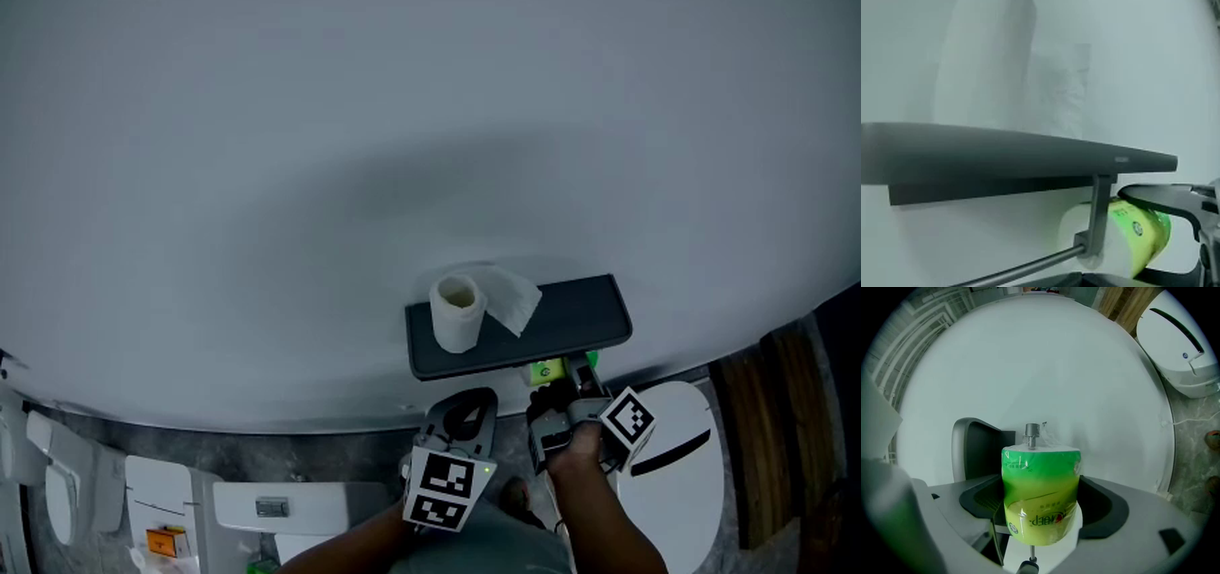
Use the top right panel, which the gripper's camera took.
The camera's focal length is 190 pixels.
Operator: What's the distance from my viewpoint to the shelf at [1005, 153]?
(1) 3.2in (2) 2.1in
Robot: 1
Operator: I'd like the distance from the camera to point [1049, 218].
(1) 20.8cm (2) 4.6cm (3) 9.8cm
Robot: 1
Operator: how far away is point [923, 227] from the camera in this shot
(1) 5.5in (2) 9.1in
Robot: 1
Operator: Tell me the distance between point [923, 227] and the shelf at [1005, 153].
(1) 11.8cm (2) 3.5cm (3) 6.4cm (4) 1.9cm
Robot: 1
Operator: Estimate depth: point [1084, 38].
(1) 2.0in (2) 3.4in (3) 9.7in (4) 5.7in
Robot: 3
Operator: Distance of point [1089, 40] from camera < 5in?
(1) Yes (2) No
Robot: 2
